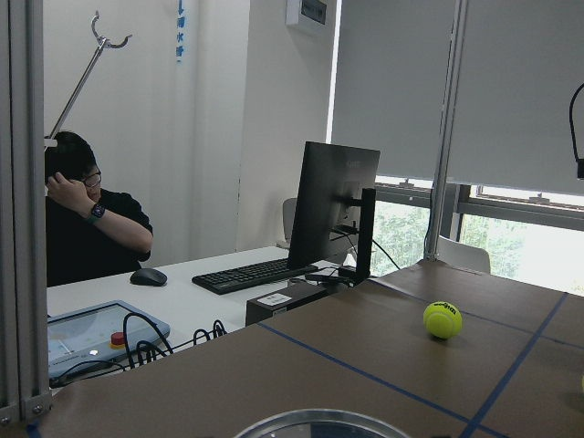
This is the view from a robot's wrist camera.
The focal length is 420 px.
what's the real distance the surface at column 410, row 410 to the surface at column 196, row 218
Report lengths in meters. around 2.18 metres
Next: the surface at column 322, row 214 or the surface at column 522, row 144, which is closer to the camera? the surface at column 322, row 214
Quick one: the surface at column 410, row 410 or the surface at column 121, row 67, which is farther out from the camera? the surface at column 121, row 67
